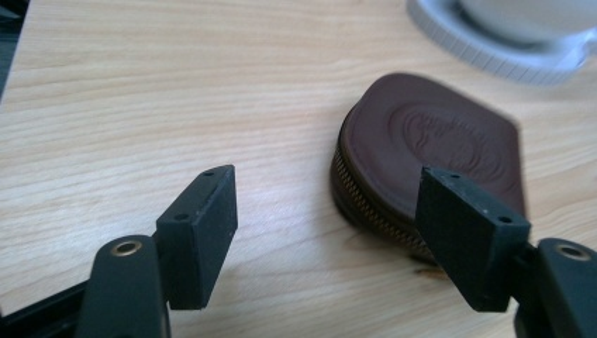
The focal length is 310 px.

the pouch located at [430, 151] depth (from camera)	14 centimeters
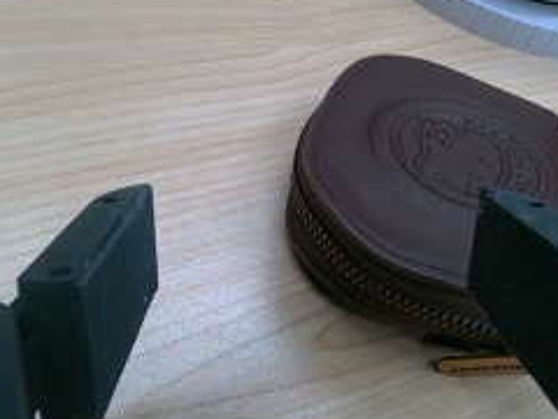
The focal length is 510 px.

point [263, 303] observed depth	15 centimeters
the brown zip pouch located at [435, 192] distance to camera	14 centimeters
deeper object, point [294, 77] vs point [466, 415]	Point [294, 77]
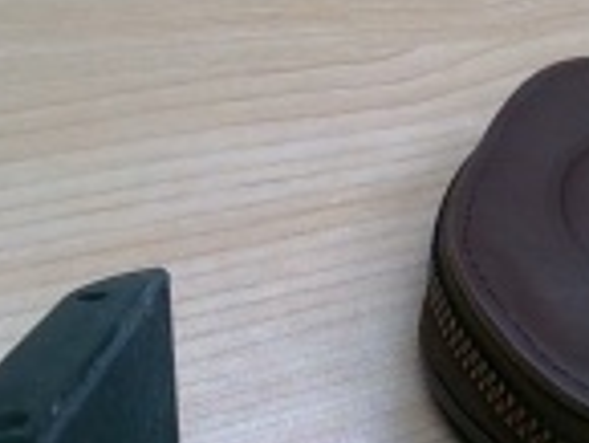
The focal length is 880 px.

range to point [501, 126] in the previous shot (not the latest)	17 centimeters
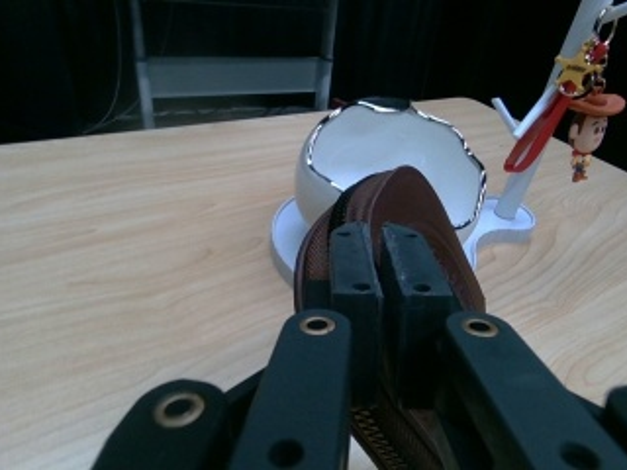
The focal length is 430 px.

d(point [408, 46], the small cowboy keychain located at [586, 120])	171 centimeters
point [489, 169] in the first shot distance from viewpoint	14 centimeters
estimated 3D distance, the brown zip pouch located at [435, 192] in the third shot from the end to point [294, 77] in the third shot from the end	10 centimeters
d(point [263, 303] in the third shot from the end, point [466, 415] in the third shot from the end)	6 centimeters
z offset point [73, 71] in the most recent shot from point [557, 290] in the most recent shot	110 centimeters
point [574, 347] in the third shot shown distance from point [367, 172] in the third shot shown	8 centimeters
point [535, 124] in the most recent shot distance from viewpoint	33 centimeters
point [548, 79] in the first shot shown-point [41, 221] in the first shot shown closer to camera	Point [41, 221] in the first shot shown
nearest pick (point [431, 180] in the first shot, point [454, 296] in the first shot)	Point [431, 180] in the first shot
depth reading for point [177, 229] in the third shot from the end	16 centimeters
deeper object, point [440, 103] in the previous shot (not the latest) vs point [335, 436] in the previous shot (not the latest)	Point [440, 103] in the previous shot (not the latest)
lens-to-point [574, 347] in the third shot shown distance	13 centimeters
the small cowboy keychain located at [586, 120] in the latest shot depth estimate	32 centimeters
